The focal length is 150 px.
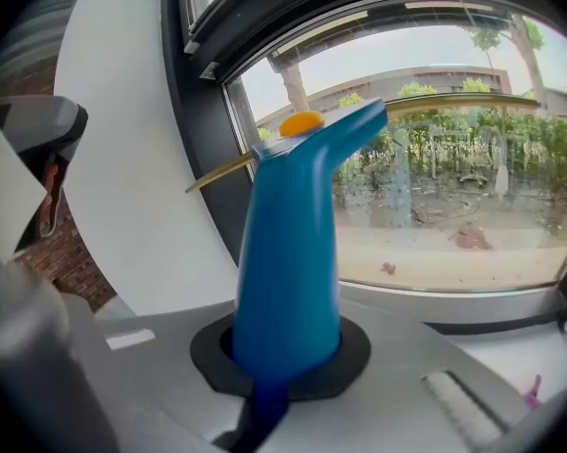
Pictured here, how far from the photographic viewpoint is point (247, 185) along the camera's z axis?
0.353 metres

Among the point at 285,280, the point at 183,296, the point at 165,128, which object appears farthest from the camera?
the point at 183,296

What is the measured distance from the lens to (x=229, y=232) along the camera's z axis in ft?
1.057

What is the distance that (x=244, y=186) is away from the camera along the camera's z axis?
346mm

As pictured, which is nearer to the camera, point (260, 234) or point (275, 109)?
point (260, 234)

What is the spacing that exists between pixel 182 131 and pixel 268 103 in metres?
0.191

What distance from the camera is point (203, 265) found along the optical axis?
322 millimetres

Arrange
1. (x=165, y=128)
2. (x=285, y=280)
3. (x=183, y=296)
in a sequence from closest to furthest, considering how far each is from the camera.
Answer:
(x=285, y=280), (x=165, y=128), (x=183, y=296)

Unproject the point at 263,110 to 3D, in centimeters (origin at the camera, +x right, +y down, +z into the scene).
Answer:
(-4.6, -25.8, 27.4)

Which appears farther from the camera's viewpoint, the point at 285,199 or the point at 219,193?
the point at 219,193

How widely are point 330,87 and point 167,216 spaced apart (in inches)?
15.41

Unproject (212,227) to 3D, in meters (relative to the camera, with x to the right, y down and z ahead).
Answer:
(-0.169, 0.003, 0.333)

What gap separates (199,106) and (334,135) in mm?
335

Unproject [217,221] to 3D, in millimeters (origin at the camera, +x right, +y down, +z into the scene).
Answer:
(-149, -10, 322)

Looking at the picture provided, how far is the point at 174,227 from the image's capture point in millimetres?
271

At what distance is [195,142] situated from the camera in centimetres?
24.0

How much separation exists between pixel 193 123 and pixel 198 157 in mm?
71

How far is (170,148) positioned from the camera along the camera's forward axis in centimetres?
24.2

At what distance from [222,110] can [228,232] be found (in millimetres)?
286

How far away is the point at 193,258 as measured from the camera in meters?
0.304

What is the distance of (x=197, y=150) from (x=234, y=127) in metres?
0.117

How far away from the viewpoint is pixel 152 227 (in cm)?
23.7

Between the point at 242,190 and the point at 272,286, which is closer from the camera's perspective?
the point at 272,286
